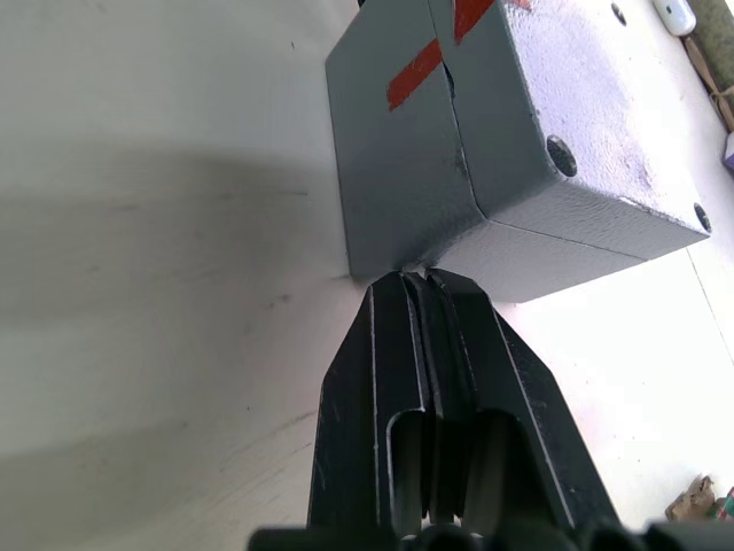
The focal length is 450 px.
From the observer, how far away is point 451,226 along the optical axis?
0.288ft

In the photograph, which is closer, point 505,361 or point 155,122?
point 505,361

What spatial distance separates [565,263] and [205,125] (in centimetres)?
9.4

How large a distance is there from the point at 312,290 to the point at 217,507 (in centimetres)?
4.8

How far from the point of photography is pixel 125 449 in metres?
0.076

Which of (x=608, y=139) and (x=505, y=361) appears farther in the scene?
(x=608, y=139)

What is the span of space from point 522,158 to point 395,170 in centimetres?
3.3

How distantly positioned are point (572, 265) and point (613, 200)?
0.036 metres

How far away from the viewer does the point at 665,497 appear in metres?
0.170

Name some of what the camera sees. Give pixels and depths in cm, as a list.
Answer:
- lid (575, 126): 8.4 cm

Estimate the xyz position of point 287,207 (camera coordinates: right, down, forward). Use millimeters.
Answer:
(-19, -16, 109)

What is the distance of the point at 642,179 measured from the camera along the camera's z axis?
3.87 inches

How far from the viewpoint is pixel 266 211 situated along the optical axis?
105 millimetres

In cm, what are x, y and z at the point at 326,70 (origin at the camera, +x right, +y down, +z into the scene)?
(-1.2, -6.0, 13.2)

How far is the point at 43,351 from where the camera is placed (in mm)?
73

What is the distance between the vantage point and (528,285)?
0.125 meters

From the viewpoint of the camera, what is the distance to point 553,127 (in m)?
0.077

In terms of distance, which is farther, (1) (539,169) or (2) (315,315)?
(2) (315,315)
